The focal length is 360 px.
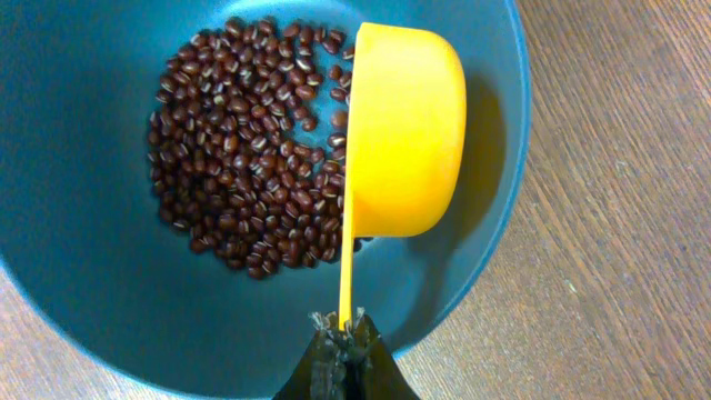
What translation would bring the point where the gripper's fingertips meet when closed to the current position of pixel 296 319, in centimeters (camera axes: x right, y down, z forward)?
(-2.2, 1.4, 5.0)

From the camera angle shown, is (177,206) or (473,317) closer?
(177,206)

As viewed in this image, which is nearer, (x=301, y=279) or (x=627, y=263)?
(x=301, y=279)

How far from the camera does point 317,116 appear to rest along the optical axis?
16.2 centimetres

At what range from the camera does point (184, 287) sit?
0.15 metres

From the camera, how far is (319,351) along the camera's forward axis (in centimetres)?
7.0

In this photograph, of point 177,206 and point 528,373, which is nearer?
point 177,206

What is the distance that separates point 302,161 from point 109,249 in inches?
3.40

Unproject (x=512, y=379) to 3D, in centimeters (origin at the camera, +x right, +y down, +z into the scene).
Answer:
(9.0, 10.1, 20.0)

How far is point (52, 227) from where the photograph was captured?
0.431 feet

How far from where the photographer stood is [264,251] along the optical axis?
16.5cm

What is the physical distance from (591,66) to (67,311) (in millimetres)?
255

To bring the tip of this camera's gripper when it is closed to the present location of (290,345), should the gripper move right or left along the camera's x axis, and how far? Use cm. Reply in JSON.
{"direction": "left", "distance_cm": 2.2}

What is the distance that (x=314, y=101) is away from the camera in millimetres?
162

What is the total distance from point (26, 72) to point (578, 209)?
251mm

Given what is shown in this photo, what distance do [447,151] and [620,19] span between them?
167 mm

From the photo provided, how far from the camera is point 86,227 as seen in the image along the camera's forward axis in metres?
0.14

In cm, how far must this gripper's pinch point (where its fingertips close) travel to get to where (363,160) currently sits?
4.5

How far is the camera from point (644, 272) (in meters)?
0.19

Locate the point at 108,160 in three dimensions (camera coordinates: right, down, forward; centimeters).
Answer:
(-10.6, -1.7, 15.6)

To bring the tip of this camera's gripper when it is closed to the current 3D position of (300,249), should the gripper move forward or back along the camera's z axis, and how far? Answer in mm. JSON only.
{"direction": "forward", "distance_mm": 70}

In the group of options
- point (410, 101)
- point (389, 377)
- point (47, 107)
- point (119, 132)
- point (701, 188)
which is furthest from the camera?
point (701, 188)

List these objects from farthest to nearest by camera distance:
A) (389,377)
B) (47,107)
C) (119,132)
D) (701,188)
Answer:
(701,188) → (119,132) → (47,107) → (389,377)

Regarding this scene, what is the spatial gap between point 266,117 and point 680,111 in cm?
21.1

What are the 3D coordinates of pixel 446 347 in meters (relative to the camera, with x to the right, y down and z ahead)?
(0.053, 0.083, 0.202)

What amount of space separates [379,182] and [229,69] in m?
0.10

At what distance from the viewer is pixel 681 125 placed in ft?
0.61
